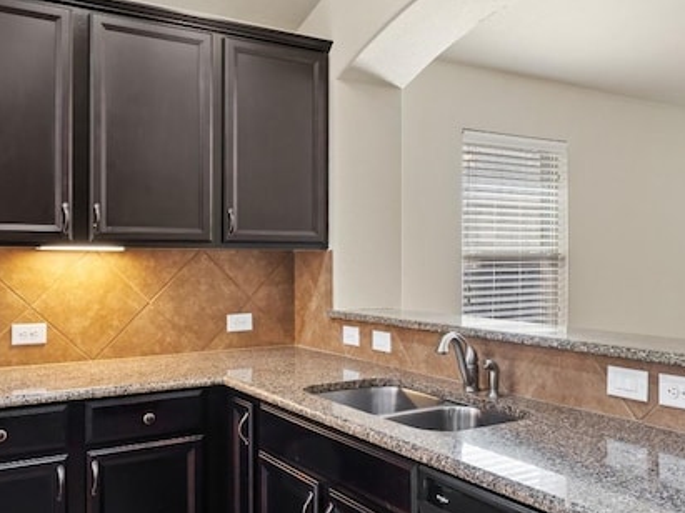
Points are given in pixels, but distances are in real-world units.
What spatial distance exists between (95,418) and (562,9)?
3.06 metres

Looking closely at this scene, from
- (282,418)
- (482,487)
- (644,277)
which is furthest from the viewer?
(644,277)

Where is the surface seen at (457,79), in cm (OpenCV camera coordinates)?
(68, -105, 413)

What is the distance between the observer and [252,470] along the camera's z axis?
2.63 m

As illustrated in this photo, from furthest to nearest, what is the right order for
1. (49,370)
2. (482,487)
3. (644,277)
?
(644,277) → (49,370) → (482,487)

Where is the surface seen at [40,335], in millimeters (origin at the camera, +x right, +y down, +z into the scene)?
(-1307, 344, 3051)

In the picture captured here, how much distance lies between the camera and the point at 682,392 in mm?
1831

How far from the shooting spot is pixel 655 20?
3.98m

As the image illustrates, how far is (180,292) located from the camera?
338cm

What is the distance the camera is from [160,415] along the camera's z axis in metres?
2.68

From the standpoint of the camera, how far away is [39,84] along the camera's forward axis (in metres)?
2.72

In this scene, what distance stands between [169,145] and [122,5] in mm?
584

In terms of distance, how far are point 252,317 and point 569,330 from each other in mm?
1694

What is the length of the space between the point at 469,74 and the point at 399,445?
292cm

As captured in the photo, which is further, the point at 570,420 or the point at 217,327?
the point at 217,327

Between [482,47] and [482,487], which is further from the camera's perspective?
[482,47]

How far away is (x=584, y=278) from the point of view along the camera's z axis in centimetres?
466

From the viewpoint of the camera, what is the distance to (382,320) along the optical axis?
297 centimetres

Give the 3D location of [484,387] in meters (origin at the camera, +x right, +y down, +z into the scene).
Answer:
(0.49, 0.46, 2.41)

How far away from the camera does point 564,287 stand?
15.0 feet

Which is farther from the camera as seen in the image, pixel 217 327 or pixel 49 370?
pixel 217 327

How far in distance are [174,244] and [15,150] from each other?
70 centimetres

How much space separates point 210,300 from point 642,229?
3.24m
